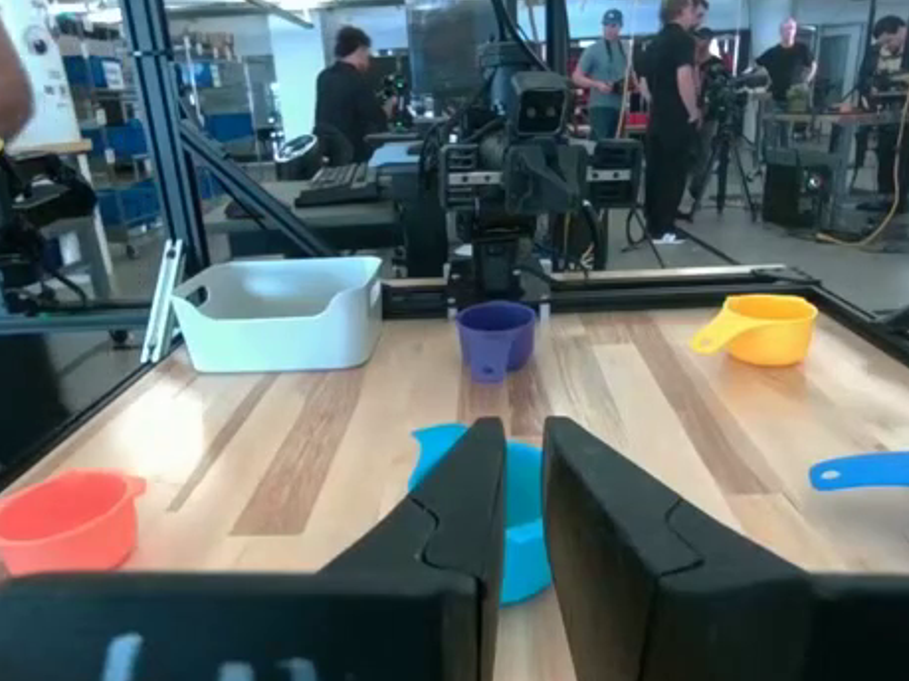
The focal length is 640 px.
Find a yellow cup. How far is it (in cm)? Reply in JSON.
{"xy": [765, 323], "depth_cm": 57.3}
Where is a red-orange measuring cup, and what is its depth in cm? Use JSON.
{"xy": [74, 499], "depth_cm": 38.6}
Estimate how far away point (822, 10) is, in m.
4.185
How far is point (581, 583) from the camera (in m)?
0.083
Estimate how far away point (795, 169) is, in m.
4.554
